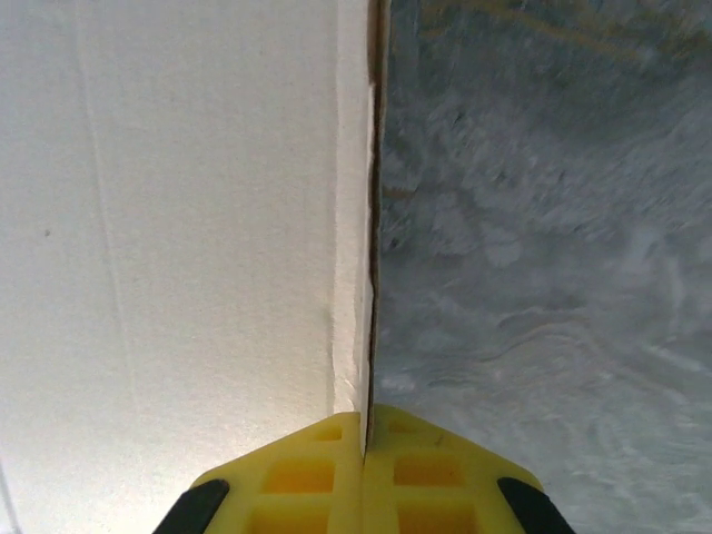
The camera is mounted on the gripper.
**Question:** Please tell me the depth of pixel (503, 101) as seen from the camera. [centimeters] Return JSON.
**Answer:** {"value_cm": 12.8}

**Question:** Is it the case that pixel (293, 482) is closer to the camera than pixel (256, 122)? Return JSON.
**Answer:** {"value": true}

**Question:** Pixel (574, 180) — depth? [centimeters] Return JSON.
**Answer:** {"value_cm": 13.5}

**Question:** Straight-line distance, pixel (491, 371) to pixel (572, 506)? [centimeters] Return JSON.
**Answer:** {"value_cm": 6.9}

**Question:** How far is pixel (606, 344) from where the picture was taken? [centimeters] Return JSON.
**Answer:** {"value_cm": 15.0}

